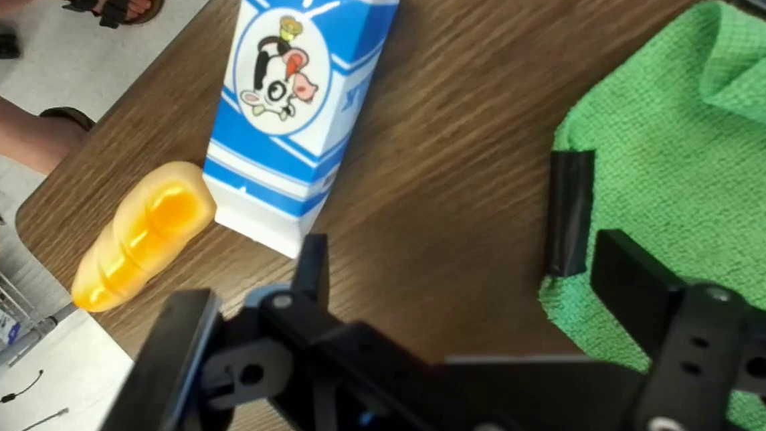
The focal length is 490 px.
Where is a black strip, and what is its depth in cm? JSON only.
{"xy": [571, 163], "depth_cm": 17.6}
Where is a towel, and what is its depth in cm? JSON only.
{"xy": [690, 122], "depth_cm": 17.2}
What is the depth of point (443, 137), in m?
0.195
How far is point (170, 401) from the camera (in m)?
0.083
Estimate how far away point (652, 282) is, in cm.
12.8
